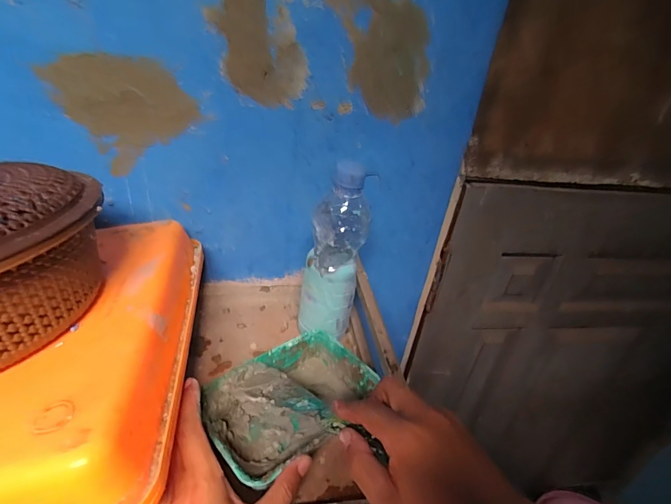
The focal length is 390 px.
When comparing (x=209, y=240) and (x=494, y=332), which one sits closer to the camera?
(x=209, y=240)

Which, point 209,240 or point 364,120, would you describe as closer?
point 364,120

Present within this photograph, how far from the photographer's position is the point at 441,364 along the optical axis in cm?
77.1

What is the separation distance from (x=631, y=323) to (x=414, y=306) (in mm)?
529

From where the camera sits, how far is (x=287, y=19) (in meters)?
0.395

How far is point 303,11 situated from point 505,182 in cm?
36.4

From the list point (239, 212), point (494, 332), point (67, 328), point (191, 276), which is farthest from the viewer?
point (494, 332)

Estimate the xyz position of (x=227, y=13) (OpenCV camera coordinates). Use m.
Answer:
(-0.107, -0.237, 0.384)

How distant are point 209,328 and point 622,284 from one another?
0.742 meters

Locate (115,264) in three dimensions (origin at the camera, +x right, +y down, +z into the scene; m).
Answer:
(-0.220, 0.012, 0.387)

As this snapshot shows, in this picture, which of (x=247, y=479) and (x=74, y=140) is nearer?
(x=247, y=479)

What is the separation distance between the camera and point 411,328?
670 millimetres

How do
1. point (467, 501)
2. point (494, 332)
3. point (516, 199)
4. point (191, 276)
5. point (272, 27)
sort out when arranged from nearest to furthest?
point (467, 501)
point (272, 27)
point (191, 276)
point (516, 199)
point (494, 332)

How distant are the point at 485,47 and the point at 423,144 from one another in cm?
12.5

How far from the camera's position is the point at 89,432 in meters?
0.220

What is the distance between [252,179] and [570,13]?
0.424m

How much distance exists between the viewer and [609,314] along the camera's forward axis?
79.0 centimetres

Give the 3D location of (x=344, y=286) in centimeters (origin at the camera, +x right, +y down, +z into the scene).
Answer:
(1.0, 3.9, 44.5)

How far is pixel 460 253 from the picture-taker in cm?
62.7

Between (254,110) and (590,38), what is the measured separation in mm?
420

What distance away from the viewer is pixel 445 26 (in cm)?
42.3

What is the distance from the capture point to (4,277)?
243 mm

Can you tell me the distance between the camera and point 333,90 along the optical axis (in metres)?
0.442
